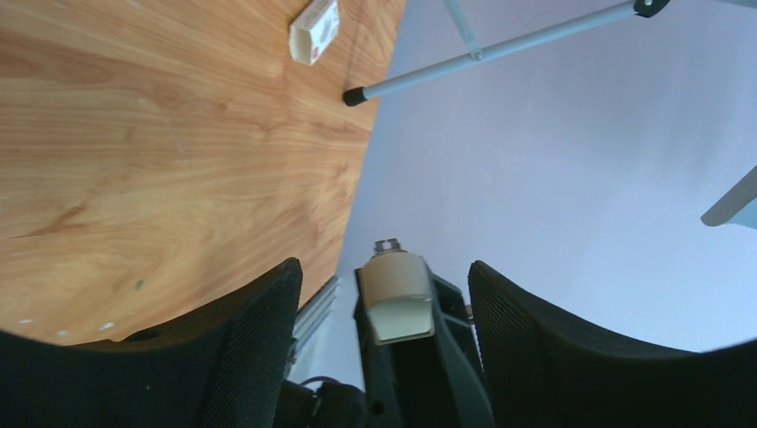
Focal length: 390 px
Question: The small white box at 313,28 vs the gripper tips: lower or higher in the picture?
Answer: higher

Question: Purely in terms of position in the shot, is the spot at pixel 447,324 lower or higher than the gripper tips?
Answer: lower

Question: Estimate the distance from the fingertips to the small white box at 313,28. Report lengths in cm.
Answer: approximately 21.7 cm

